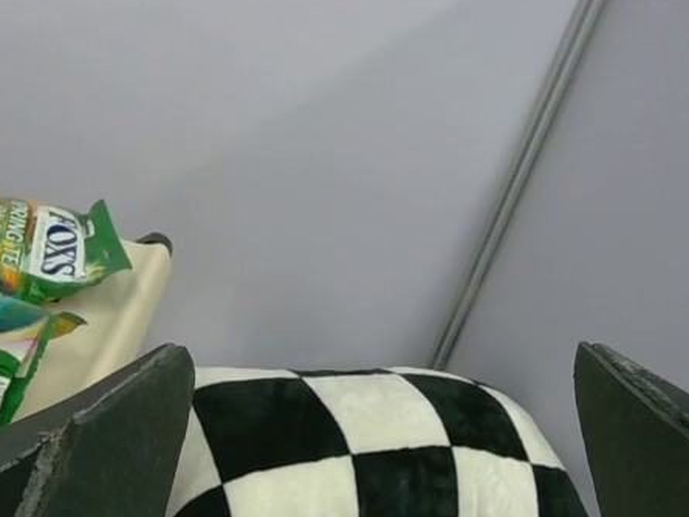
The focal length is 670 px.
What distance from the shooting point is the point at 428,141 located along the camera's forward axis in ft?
3.207

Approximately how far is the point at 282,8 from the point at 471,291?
606mm

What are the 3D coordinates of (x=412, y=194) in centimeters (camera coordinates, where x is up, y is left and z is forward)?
(9.7, -10.4, 101.5)

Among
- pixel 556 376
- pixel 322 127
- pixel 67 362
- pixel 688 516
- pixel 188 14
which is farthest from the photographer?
pixel 556 376

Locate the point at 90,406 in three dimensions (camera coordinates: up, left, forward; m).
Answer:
(-0.023, 0.039, 0.105)

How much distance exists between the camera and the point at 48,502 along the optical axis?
0.087 metres

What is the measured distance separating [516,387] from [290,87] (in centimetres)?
62.4

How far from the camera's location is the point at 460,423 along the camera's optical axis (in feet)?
2.876

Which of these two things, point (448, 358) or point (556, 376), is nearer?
point (556, 376)

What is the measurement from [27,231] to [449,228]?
751 millimetres

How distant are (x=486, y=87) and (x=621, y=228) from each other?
0.943ft

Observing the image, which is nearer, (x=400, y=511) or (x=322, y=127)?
(x=400, y=511)

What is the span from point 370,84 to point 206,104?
0.224 meters

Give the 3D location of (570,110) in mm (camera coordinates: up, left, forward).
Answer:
(232, -354, 1032)

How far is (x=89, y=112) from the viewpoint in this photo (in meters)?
0.713

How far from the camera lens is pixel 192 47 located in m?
0.735

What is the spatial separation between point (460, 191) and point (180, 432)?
962mm

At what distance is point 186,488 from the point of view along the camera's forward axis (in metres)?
0.699

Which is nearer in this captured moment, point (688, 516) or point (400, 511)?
point (688, 516)

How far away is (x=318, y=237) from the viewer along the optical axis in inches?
37.79

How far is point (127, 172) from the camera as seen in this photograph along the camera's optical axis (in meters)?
0.766

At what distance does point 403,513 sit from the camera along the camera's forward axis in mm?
768

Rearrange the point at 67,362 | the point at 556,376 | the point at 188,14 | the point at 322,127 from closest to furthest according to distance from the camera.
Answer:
the point at 67,362 < the point at 188,14 < the point at 322,127 < the point at 556,376
